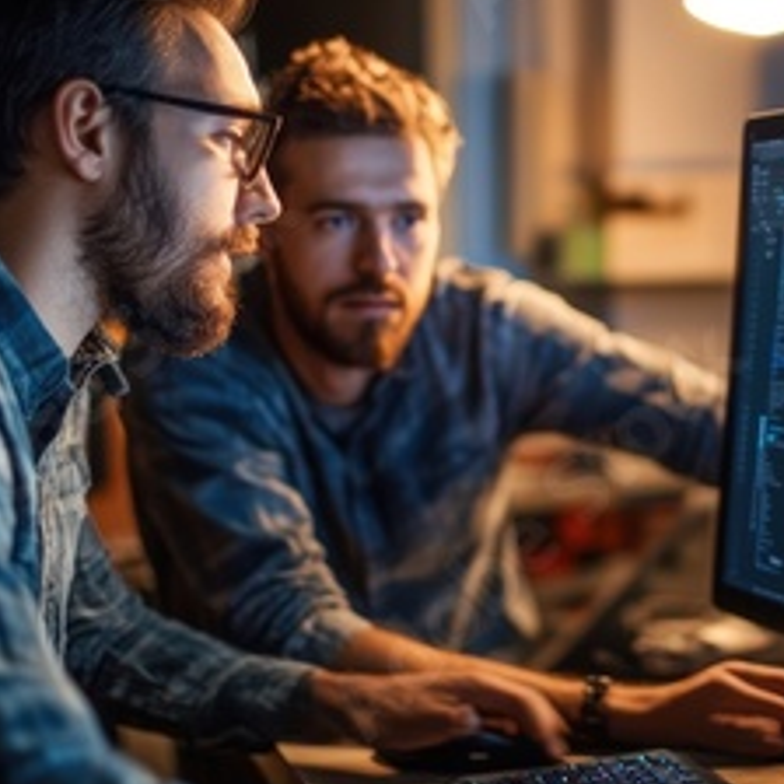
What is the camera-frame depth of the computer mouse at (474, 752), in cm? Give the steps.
Edges: (381, 761), (541, 746)
Real size across the view ≈ 13.3 cm
Size in pixels = sqrt((541 - 381)^2 + (761 - 746)^2) = 161 px
Focal length ≈ 1620 px
Distance = focal length * real size / size in pixels = 1620 * 13.3 / 161 = 133.8 cm
